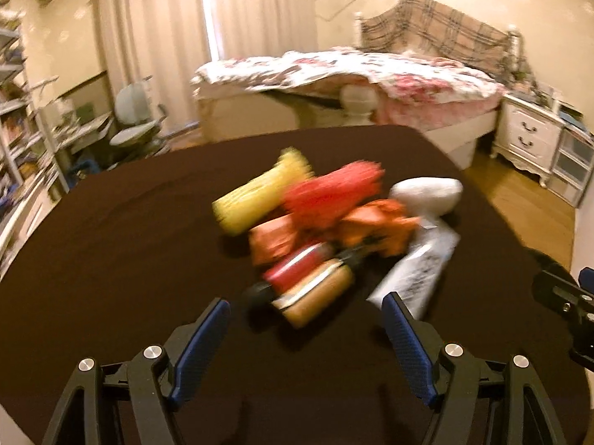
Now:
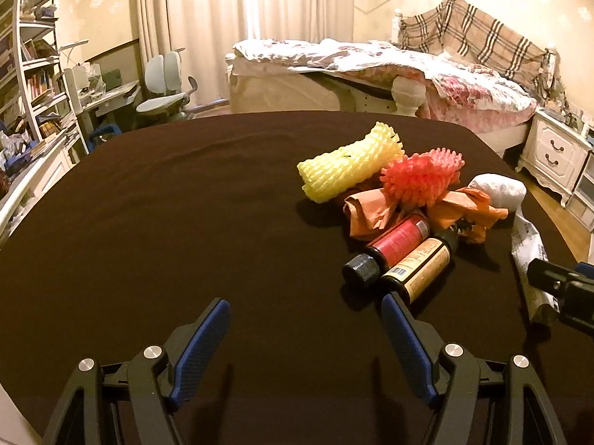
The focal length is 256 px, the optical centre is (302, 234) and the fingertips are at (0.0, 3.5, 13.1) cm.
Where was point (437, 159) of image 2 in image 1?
[340, 177]
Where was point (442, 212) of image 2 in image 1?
[347, 231]
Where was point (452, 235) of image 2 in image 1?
[359, 253]
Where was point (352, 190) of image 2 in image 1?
[265, 218]
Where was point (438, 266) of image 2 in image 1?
[331, 288]
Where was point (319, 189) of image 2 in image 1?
[230, 223]
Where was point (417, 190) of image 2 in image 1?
[316, 213]
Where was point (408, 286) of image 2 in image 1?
[293, 311]
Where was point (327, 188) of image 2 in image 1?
[239, 221]
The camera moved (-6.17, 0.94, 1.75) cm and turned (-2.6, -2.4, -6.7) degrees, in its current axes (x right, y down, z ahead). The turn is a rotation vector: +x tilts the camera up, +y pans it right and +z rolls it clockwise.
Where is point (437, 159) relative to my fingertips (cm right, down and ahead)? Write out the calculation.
In image 1: (340, 177)
Lens distortion: too large to triangulate
Depth ≈ 18.5 cm
Right of the camera ≈ 11.2 cm
Down from the camera ≈ -6.2 cm
From the fingertips = (right, down, depth) − fingertips = (11.2, -6.2, 18.5) − (0.0, 3.5, 13.1) = (11.2, -9.7, 5.4) cm
Between the fingers? no
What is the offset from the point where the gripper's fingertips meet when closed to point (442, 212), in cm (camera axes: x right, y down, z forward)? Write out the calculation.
In image 1: (347, 231)
Lens distortion: too large to triangulate
Depth ≈ 17.0 cm
Right of the camera ≈ 10.3 cm
Down from the camera ≈ -1.6 cm
From the fingertips = (right, down, depth) − fingertips = (10.3, -1.6, 17.0) − (0.0, 3.5, 13.1) = (10.3, -5.1, 3.9) cm
Between the fingers? no
